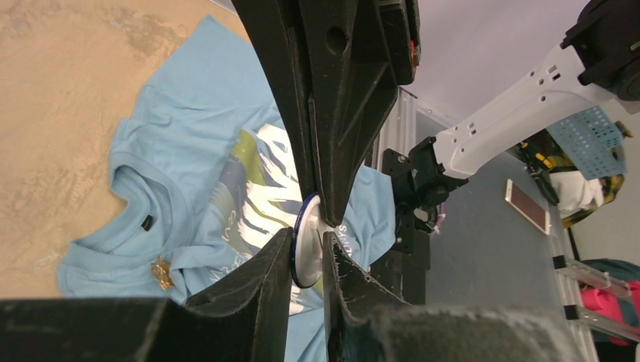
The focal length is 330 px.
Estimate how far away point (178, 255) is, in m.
0.337
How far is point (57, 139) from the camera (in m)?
0.373
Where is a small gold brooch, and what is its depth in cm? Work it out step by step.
Location: (161, 274)
Edges: (158, 258), (165, 290)
Apparent span = sqrt((165 - 158)^2 + (290 - 258)^2) = 33 px
Real span: about 3.7 cm
Depth = focal length * real span / apparent span = 330 * 3.7 / 33 = 37.0 cm
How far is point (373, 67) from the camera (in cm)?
15.3
